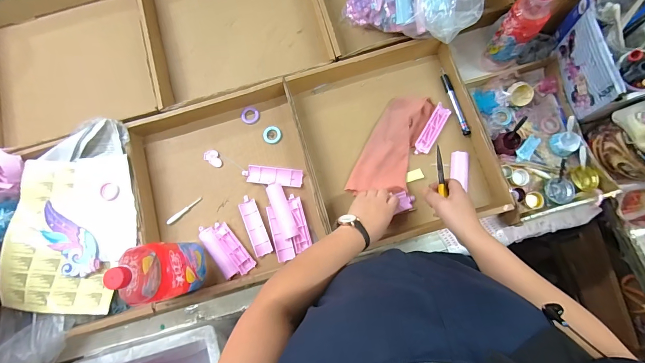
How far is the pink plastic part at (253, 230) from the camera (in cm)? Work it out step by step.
Edges: (244, 195), (265, 255)
True span parallel to the image plane ≈ 12.7 cm
Span in the image = √((265 − 244)² + (255 − 195)²) = 64 px
Focal length ≈ 320 px
Depth = focal length × true span / span in the image = 320 × 12.7 / 64 = 63.5 cm
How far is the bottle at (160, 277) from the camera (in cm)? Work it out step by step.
Edges: (102, 280), (205, 263)
True span parallel to the image plane ≈ 17.6 cm
Span in the image = √((205 − 102)² + (280 − 263)²) = 104 px
Depth = focal length × true span / span in the image = 320 × 17.6 / 104 = 54.2 cm
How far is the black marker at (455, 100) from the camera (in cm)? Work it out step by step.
Edges: (442, 71), (468, 136)
True span parallel to the image plane ≈ 14.6 cm
Span in the image = √((468 − 442)² + (136 − 71)²) = 70 px
Depth = focal length × true span / span in the image = 320 × 14.6 / 70 = 66.7 cm
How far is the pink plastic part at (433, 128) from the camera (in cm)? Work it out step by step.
Edges: (444, 107), (417, 154)
True span parallel to the image plane ≈ 11.2 cm
Span in the image = √((444 − 417)² + (154 − 107)²) = 54 px
Depth = focal length × true span / span in the image = 320 × 11.2 / 54 = 66.4 cm
